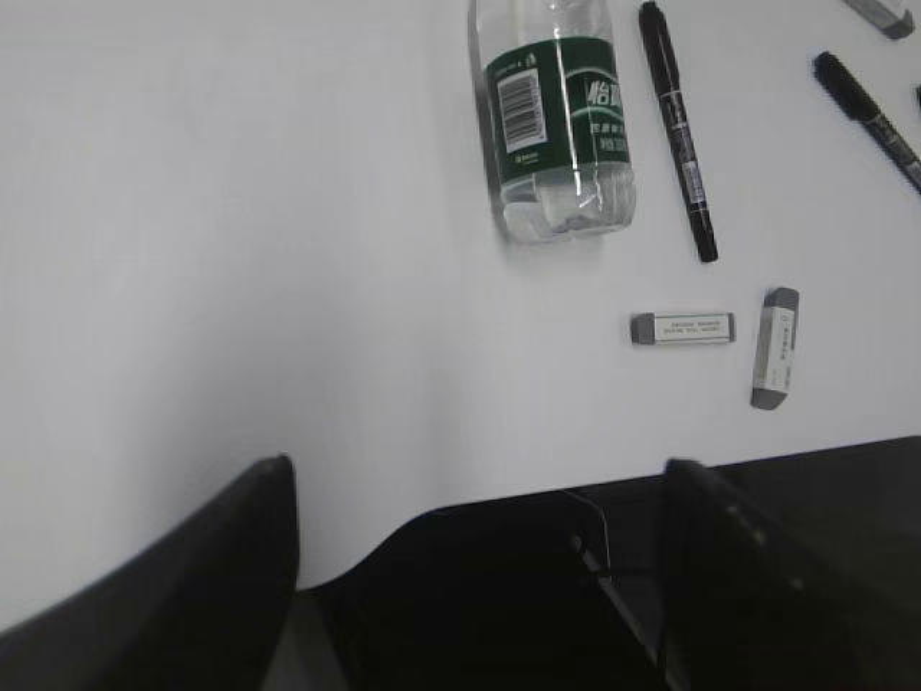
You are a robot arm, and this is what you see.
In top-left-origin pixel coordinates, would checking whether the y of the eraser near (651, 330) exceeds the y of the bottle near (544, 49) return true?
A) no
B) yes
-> B)
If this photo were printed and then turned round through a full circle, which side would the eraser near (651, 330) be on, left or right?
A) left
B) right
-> B)
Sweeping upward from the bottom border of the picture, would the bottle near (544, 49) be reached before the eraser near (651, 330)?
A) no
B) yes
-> A)
